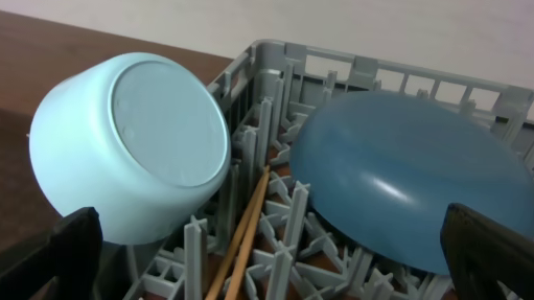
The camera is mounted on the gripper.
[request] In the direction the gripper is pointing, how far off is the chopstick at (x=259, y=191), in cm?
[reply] 18.9 cm.
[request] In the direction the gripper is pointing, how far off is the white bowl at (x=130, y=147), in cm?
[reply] 7.3 cm.
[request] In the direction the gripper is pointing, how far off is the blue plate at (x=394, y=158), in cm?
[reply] 13.1 cm.
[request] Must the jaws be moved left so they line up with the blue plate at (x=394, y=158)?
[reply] Nope.
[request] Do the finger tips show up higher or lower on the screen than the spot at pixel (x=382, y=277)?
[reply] Higher.
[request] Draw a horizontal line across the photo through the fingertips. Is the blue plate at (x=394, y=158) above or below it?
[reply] Above.
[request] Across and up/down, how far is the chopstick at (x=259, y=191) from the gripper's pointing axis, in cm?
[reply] Left: 1.1 cm and down: 13.3 cm.
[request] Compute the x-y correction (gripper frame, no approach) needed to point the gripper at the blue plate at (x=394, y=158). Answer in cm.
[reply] Right: 8.7 cm and down: 5.8 cm.
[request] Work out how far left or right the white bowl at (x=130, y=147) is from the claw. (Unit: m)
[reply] Left: 0.070 m.
